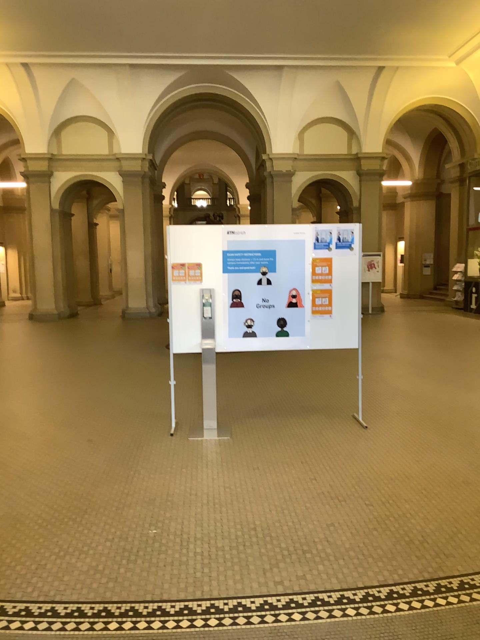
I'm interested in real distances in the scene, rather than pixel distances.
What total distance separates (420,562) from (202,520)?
1.25m

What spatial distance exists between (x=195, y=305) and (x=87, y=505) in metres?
2.09

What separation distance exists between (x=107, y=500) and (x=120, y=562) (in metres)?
0.78

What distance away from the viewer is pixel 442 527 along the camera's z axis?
3092 millimetres

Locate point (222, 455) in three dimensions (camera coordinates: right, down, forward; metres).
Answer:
(-0.13, 1.15, 4.30)

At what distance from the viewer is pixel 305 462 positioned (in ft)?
13.5

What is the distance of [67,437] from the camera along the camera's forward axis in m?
4.62

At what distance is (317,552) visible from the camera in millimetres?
2848

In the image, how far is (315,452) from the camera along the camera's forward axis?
4.29 m

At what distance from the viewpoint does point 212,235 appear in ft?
16.2

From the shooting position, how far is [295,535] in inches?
119

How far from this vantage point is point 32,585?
8.53ft

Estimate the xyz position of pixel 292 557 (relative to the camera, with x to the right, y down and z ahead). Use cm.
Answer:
(28, 129, 280)

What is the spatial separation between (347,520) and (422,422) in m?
1.88

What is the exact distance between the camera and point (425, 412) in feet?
16.3

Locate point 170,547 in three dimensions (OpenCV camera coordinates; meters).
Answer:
(-0.38, 1.29, 2.91)
